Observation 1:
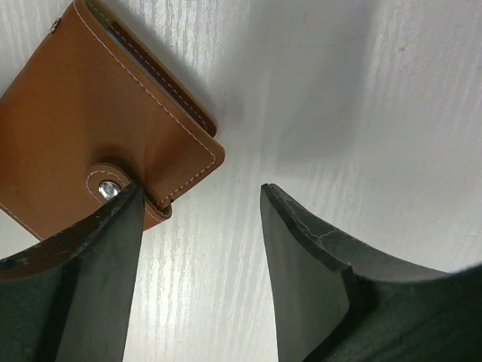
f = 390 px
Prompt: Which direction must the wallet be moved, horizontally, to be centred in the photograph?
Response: Right

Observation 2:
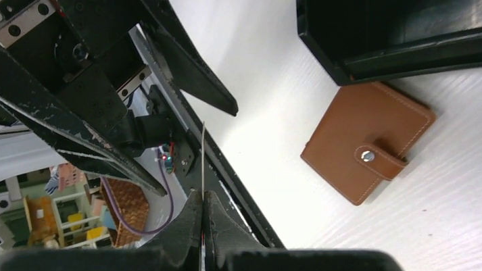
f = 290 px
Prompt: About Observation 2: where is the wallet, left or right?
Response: Right

